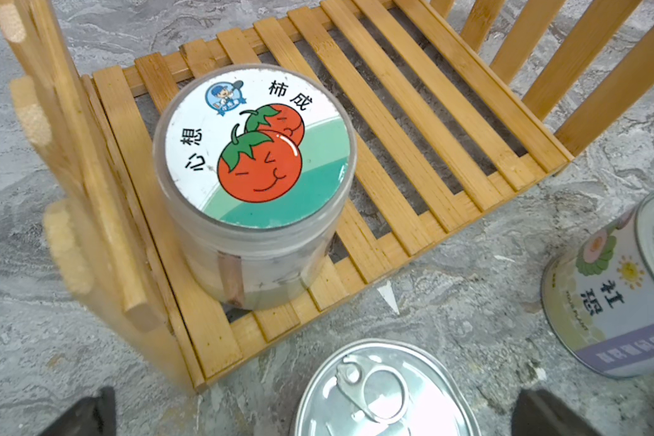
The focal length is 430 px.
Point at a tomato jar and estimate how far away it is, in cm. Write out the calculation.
Position in the image: (255, 144)
Edge pixels: (170, 215), (356, 149)
Apparent size = √((356 − 170)² + (215 − 149)²) = 197 px
True size ≈ 7.6 cm
Depth = focal length × true size ÷ apparent size = 430 × 7.6 ÷ 197 = 16.6 cm
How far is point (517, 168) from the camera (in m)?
0.286
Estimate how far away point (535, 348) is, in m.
0.250
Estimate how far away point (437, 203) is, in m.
0.265
